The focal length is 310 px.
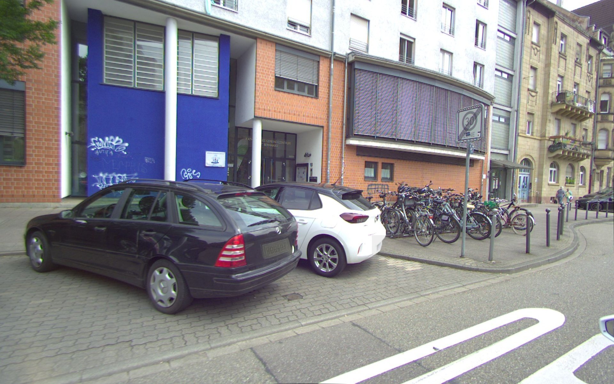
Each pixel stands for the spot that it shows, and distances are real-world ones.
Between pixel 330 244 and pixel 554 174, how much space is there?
107 feet

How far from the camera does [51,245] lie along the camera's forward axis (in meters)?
4.51

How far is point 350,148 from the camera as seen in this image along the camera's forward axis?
658 inches

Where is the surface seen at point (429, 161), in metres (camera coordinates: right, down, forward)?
(7.68, -1.99, 20.11)

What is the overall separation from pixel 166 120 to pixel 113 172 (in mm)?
2811

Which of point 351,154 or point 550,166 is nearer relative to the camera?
point 351,154

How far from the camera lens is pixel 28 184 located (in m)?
10.0

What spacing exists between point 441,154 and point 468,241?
14.3 metres

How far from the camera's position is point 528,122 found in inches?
1055

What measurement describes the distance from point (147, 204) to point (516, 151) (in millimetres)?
29172

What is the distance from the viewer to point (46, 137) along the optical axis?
1016 centimetres

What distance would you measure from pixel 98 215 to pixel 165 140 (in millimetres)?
8781

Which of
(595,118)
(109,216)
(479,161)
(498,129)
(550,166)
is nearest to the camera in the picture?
(109,216)

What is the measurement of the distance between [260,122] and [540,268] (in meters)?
12.8

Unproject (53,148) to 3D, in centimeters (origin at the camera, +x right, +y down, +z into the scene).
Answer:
(-836, -143, 1028)

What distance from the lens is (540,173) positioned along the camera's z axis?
27214mm

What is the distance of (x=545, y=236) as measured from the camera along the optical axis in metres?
9.00

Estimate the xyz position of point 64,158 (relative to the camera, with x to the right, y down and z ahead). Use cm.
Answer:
(-923, -131, 1189)

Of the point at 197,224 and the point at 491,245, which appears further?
the point at 491,245

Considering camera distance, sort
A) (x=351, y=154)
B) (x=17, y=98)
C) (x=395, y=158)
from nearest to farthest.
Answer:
(x=17, y=98) < (x=351, y=154) < (x=395, y=158)

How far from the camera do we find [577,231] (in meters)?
11.6

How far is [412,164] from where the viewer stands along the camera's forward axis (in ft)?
63.2

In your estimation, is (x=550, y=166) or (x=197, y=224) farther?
(x=550, y=166)
